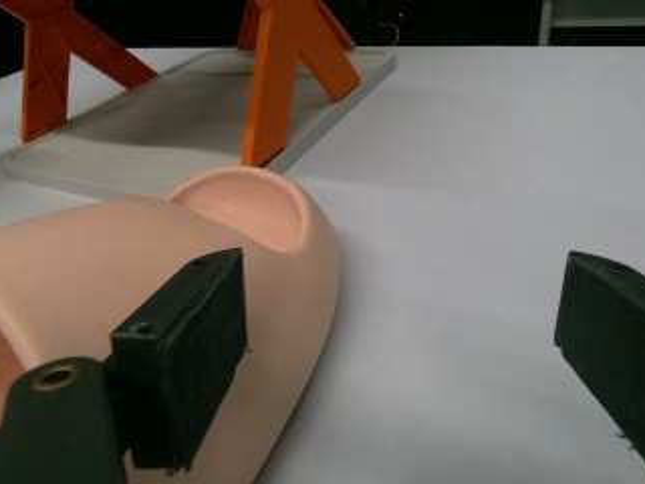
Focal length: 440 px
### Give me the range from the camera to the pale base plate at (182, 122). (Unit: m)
0.357 m.

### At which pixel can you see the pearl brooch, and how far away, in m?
I don't see any pearl brooch in this image.

